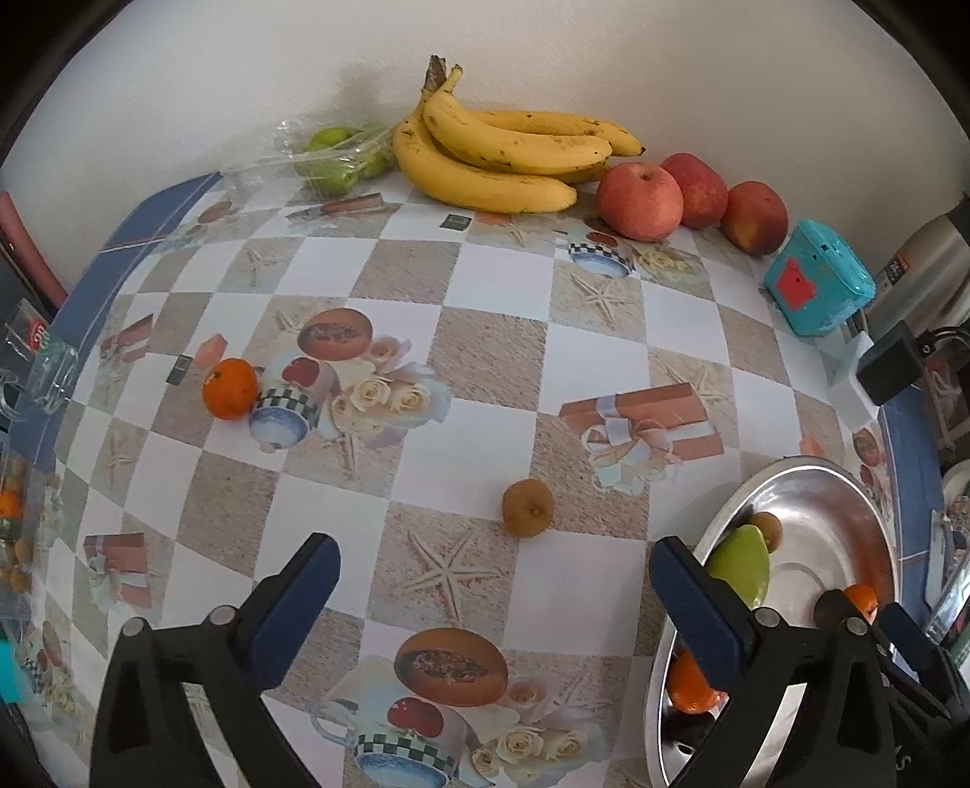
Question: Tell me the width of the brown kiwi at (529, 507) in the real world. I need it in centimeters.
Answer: about 2.4 centimeters

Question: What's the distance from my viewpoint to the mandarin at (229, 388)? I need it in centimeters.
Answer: about 17.4 centimeters

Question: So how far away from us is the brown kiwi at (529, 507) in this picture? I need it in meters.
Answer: about 0.162 meters

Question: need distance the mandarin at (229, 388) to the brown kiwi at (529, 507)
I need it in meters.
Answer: about 0.177 meters

